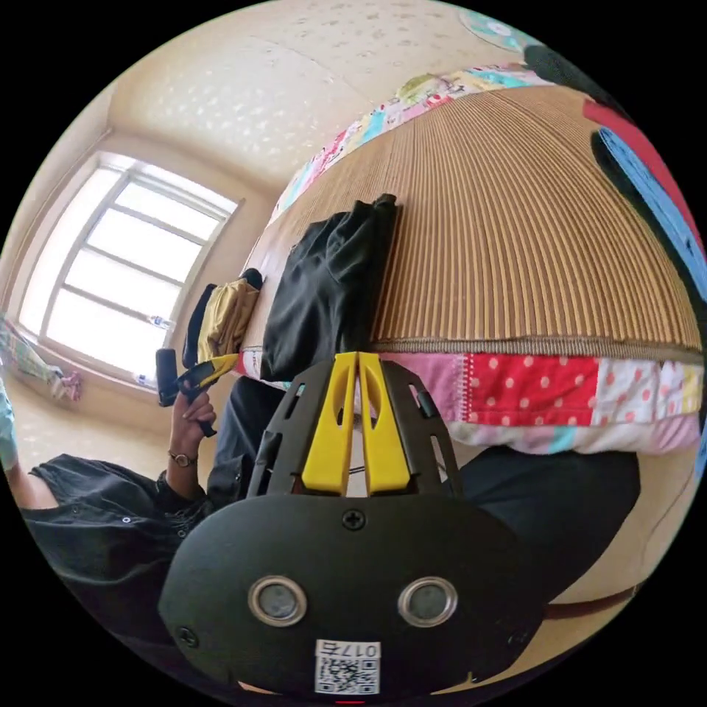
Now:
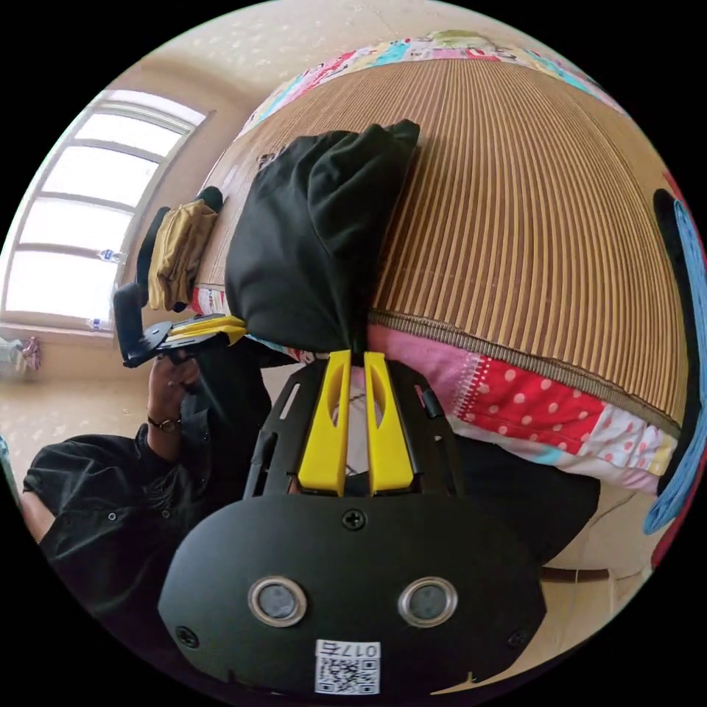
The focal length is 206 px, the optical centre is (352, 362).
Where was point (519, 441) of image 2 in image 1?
[526, 430]
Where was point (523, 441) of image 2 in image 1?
[529, 429]
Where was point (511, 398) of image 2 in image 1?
[502, 385]
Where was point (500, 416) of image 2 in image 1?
[499, 407]
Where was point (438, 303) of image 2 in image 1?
[424, 323]
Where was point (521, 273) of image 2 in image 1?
[484, 281]
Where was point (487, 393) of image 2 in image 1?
[479, 386]
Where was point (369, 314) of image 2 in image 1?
[375, 345]
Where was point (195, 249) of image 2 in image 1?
[241, 319]
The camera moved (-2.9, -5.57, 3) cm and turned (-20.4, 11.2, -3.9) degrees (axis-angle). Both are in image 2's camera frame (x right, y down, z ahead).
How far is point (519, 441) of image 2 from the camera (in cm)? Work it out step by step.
Same point in image 1: (526, 430)
Lens distortion: too large to triangulate
Estimated depth ≈ 13.4 cm
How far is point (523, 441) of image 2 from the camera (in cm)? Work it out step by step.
Same point in image 1: (529, 429)
Lens distortion: too large to triangulate
Estimated depth ≈ 13.2 cm
